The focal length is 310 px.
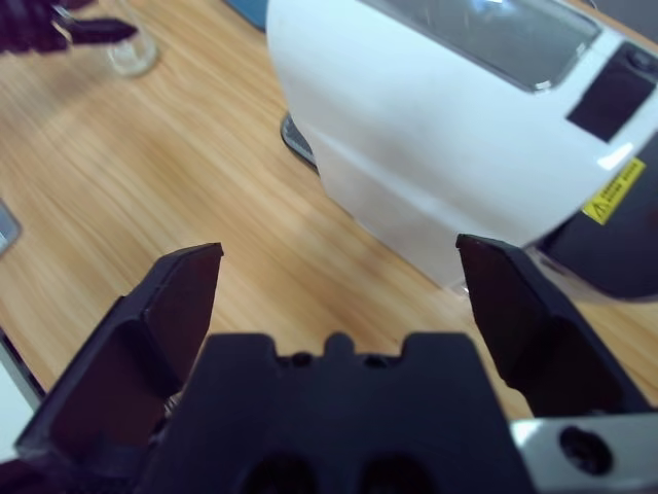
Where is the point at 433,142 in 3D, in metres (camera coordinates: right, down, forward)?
(0.048, -0.060, 0.153)

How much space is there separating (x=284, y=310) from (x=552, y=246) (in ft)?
0.82

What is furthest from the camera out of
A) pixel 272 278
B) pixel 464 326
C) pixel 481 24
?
pixel 272 278

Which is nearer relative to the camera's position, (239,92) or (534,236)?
(534,236)

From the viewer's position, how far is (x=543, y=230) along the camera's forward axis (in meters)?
0.15

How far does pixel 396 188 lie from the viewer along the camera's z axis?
0.21 metres

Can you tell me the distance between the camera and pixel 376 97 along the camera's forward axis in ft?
0.51

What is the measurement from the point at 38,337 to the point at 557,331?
0.50 metres

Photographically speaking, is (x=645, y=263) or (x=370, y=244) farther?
(x=370, y=244)

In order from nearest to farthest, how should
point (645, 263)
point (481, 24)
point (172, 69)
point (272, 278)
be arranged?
point (481, 24) → point (645, 263) → point (272, 278) → point (172, 69)

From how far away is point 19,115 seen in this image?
43.0cm

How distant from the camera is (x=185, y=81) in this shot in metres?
0.41

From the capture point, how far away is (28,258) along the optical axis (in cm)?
37.5

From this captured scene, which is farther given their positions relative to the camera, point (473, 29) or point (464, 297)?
point (464, 297)

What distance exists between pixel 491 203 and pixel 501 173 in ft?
0.06

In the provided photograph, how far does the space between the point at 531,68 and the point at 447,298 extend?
9.12 inches

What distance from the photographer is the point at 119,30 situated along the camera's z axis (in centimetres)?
34.5

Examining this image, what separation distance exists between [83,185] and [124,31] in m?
0.19

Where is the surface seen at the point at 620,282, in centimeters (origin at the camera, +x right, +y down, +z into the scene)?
(14.1, 1.0, 14.9)

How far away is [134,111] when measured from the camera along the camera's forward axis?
0.41 m

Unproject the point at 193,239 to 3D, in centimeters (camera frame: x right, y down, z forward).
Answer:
(-16.9, -2.6, 35.8)

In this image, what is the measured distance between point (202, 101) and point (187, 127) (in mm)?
41

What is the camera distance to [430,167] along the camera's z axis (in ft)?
0.54
